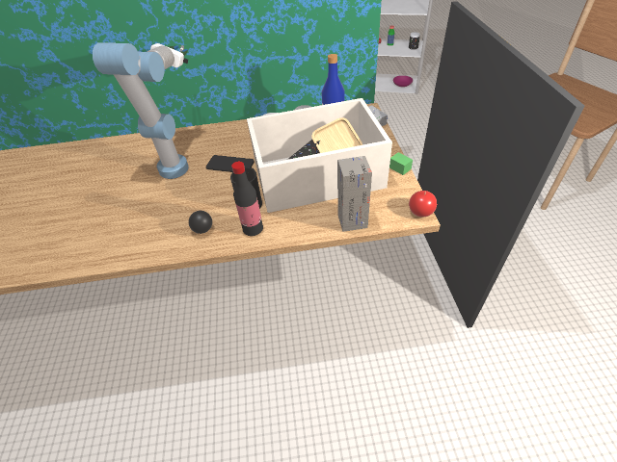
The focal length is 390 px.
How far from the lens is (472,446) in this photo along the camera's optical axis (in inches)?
51.13

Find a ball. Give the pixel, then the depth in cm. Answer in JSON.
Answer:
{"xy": [200, 221], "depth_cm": 108.4}

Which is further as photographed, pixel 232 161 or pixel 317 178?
pixel 232 161

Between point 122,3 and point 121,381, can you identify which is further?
point 121,381

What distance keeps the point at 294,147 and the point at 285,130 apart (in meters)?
0.077

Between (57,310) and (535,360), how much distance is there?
6.642ft

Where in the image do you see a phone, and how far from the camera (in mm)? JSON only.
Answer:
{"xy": [227, 162], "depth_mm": 1343}

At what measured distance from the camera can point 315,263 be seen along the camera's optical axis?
185.8 cm

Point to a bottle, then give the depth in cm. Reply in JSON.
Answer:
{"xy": [246, 202], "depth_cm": 101.7}

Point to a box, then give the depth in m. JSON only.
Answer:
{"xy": [354, 192], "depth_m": 1.000}

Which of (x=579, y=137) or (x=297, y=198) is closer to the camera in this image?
(x=297, y=198)

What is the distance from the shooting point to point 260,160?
1072 millimetres

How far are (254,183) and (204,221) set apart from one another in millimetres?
176

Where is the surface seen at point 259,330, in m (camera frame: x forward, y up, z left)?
(1.634, -0.419, 0.204)

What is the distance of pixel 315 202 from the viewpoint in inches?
46.86

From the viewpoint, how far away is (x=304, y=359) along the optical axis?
1537 mm

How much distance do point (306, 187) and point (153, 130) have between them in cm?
49.8

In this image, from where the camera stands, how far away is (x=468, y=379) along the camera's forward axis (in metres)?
1.447

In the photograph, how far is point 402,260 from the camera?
1.839 meters

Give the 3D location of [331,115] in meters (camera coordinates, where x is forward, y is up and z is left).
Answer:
(1.269, 0.379, -0.074)

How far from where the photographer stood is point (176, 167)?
1293 mm
